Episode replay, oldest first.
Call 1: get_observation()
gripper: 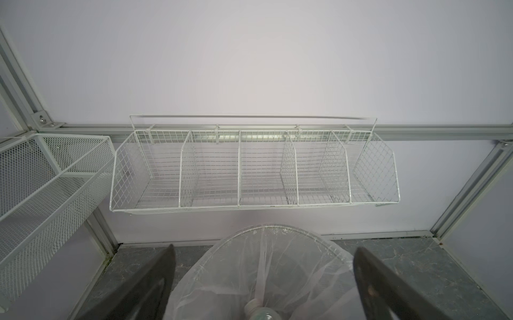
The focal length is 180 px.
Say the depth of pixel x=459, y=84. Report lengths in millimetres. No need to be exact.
425
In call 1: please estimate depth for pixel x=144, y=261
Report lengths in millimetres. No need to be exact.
559
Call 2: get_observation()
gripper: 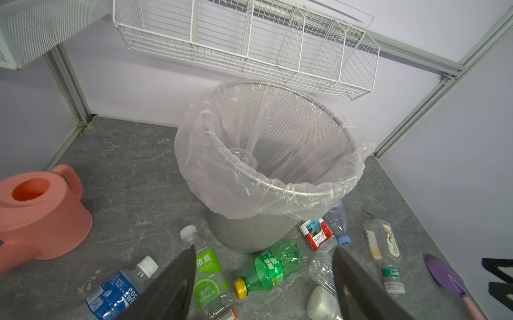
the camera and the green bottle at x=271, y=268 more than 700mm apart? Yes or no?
no
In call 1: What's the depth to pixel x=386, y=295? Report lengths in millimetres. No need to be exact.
71
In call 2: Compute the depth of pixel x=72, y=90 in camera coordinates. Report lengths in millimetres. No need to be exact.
492
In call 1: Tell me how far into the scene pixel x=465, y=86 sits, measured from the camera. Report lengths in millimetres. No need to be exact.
430
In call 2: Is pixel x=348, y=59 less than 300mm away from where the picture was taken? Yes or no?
no
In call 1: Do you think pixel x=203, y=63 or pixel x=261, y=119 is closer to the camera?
pixel x=203, y=63
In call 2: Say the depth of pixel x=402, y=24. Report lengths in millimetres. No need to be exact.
509
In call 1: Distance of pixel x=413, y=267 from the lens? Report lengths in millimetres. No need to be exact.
577
